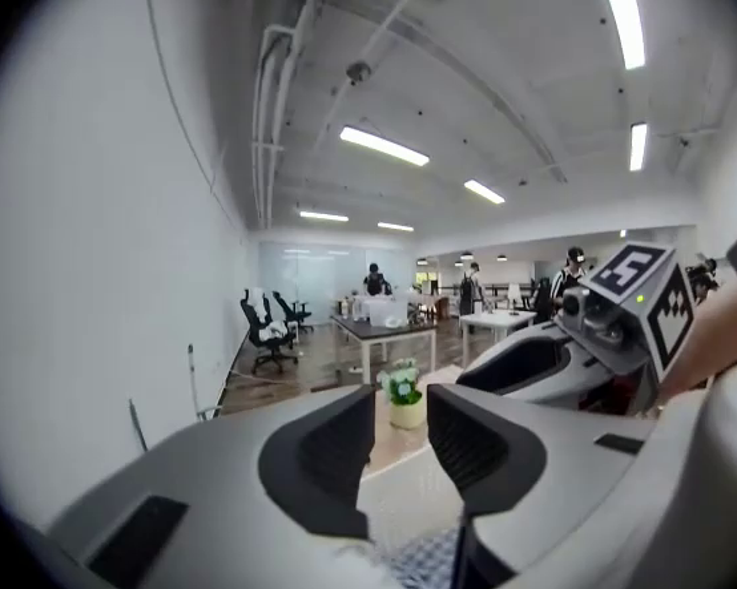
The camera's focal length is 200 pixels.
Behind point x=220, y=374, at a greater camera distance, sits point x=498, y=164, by 0.91 metres.
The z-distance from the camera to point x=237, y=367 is 2.44 metres.
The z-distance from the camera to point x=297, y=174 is 3.68 metres.
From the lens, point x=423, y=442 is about 0.46 metres away.
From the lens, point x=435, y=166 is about 3.18 metres away.
